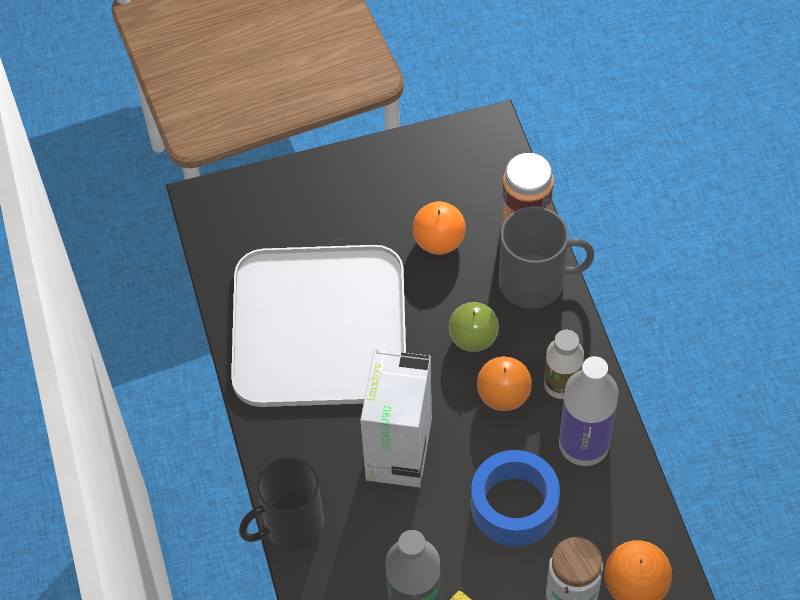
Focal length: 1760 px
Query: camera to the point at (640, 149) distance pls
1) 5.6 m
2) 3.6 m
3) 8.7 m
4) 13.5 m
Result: 2
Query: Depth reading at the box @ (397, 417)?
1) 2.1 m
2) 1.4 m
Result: 1
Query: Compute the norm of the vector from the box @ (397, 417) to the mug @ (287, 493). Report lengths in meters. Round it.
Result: 0.2 m
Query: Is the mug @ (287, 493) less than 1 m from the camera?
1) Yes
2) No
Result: 2
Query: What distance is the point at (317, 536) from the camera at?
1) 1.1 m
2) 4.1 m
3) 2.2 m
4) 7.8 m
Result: 3
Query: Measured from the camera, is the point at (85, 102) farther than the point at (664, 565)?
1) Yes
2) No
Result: 1
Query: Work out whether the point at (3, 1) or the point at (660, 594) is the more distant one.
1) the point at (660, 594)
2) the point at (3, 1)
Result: 2
